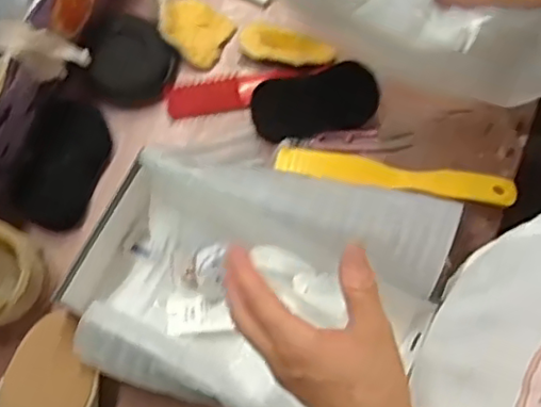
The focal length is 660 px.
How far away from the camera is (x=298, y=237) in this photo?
0.59 meters

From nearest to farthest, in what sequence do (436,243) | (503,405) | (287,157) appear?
1. (503,405)
2. (436,243)
3. (287,157)

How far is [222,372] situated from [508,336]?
0.841ft

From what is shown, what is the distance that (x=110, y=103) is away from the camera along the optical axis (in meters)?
0.68

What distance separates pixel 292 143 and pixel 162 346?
0.771 feet

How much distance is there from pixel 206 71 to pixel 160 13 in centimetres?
7.4

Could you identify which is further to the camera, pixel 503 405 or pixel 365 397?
pixel 365 397

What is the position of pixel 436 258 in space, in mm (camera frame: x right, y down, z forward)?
(134, 44, 540)

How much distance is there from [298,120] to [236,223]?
5.16 inches

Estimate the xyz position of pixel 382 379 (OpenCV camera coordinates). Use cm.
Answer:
(6.5, 10.1, 38.3)

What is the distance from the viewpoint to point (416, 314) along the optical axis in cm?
64.1

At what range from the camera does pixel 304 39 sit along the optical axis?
69.0 centimetres

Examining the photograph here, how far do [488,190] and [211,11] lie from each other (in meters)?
0.34

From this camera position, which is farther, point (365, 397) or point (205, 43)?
point (205, 43)

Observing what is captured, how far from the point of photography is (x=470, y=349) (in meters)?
0.42

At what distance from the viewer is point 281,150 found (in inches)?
25.38

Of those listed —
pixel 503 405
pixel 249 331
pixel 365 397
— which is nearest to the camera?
pixel 503 405

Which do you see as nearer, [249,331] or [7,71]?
[249,331]

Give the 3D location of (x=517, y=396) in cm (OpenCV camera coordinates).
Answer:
(12.4, 9.7, 33.6)

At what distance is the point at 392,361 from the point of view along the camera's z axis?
387mm

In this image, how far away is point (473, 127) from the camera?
67.8 centimetres

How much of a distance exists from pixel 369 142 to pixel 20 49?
1.115 ft

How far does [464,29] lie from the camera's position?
0.52 metres
